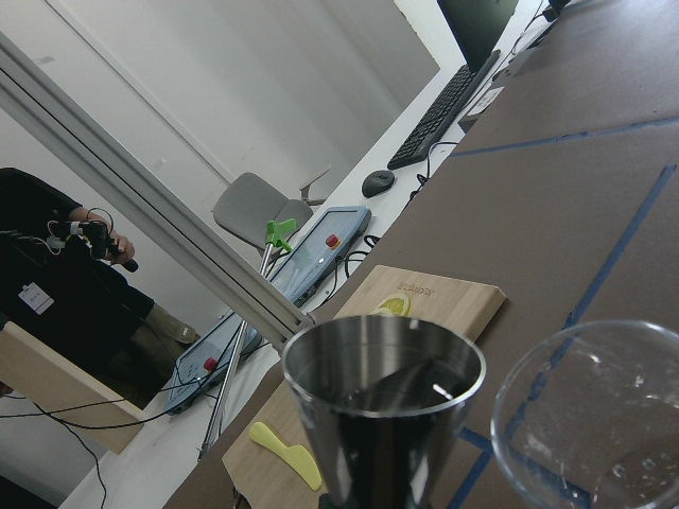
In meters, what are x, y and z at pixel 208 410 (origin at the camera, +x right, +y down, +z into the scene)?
(-0.274, 0.321, 1.031)

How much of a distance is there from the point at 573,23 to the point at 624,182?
0.524 metres

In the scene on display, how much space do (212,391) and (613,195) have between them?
0.884 metres

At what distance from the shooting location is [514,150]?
0.701 meters

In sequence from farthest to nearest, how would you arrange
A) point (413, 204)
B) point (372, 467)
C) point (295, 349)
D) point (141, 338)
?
point (141, 338) > point (413, 204) > point (295, 349) > point (372, 467)

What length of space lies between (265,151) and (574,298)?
2.368m

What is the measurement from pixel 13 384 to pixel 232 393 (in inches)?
20.45

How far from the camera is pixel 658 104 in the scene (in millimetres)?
547

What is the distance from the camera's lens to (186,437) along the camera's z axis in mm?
1018

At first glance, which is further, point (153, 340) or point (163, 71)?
point (163, 71)

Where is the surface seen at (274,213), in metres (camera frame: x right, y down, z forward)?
(-0.287, -0.192, 2.161)

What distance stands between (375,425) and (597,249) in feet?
1.263

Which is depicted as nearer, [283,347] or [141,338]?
[283,347]

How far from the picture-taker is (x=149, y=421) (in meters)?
1.216

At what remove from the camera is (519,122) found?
750 millimetres

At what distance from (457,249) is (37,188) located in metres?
1.413

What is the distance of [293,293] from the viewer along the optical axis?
1.086 m

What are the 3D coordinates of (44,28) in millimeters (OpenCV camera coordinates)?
(-1301, -1010, 2156)

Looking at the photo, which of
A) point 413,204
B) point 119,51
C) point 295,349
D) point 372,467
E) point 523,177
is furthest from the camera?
point 119,51

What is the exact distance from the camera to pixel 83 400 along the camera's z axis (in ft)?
3.789

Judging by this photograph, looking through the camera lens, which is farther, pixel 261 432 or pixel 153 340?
pixel 153 340

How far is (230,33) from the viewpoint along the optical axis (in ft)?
8.241

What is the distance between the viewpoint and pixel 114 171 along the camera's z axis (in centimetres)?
59.2
